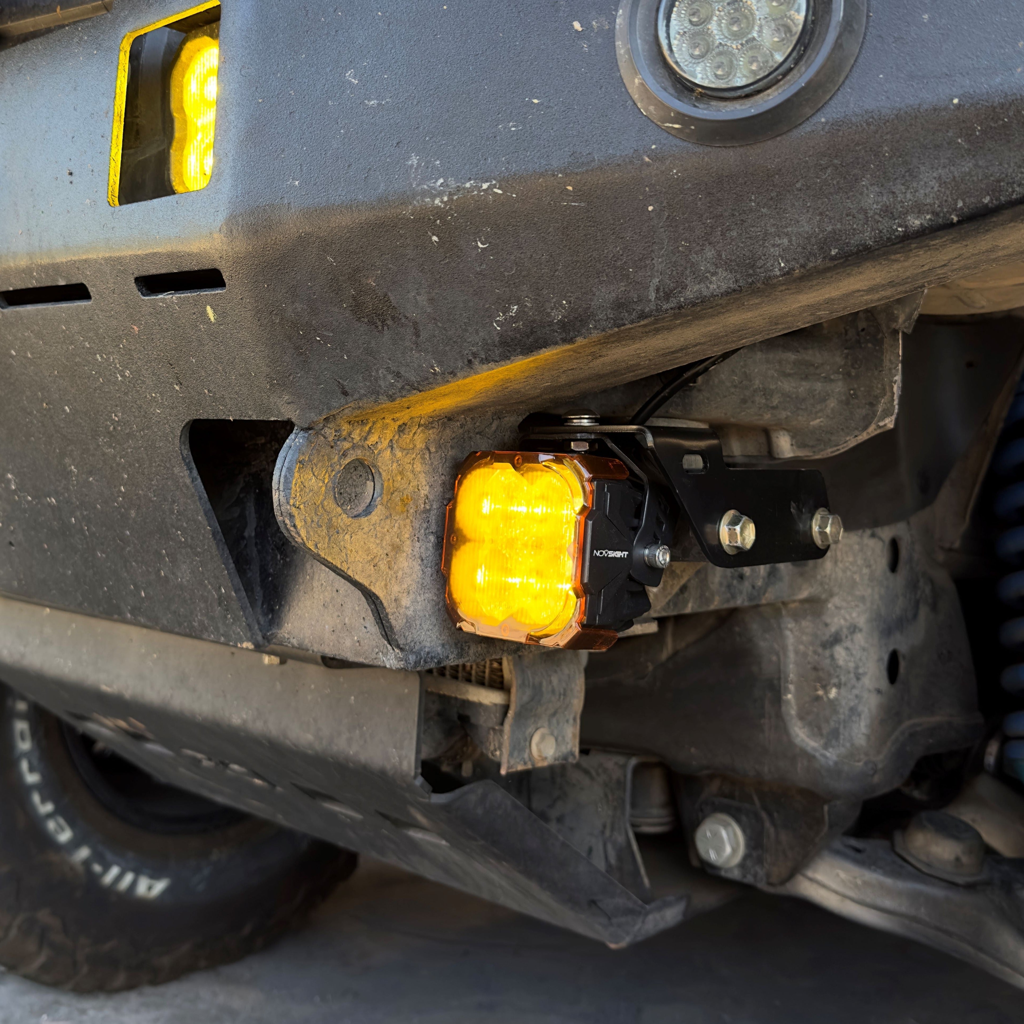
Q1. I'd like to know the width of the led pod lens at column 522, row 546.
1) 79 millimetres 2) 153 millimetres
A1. 1)

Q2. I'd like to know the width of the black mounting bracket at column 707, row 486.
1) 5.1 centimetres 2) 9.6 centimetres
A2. 1)

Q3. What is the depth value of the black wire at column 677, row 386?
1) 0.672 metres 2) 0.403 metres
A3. 1)

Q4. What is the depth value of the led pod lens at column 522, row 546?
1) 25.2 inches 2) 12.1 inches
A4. 1)

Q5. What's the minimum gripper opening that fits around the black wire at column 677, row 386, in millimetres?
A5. 7 millimetres.

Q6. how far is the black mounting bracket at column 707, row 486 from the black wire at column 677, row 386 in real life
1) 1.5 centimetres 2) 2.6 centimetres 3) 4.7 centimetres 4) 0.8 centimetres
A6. 3)

